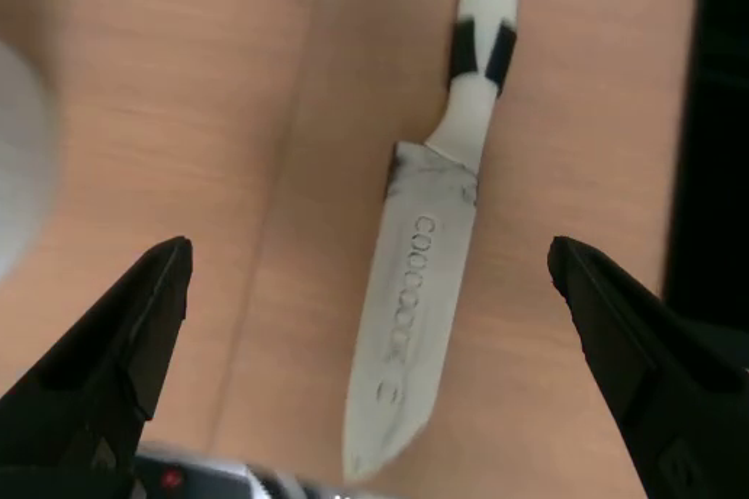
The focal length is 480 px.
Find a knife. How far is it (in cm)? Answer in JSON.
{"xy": [421, 290], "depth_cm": 23.9}
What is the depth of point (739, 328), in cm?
24.5
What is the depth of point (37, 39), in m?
0.286
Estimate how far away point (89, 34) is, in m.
0.286
